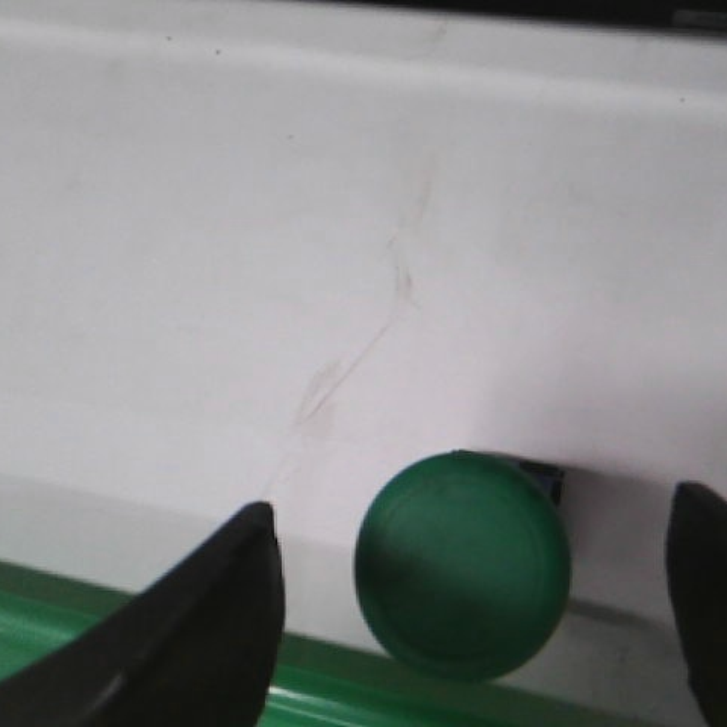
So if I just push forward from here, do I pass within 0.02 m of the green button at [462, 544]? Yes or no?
Yes.
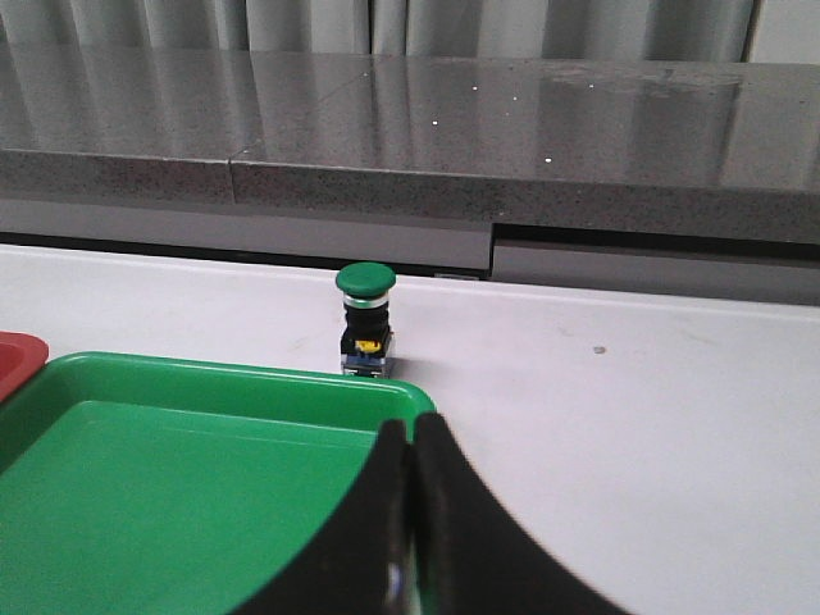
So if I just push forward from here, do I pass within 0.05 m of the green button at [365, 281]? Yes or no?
No.
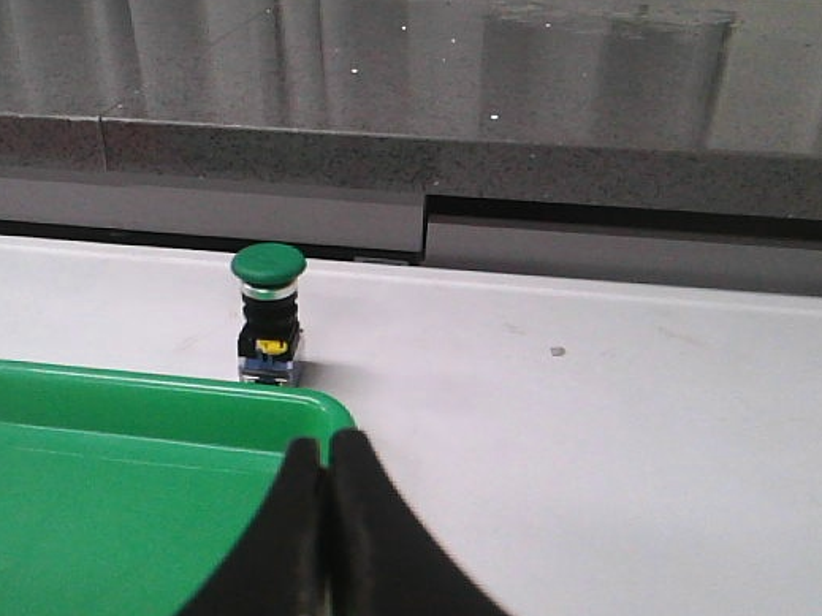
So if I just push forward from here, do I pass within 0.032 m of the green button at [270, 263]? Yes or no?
No.
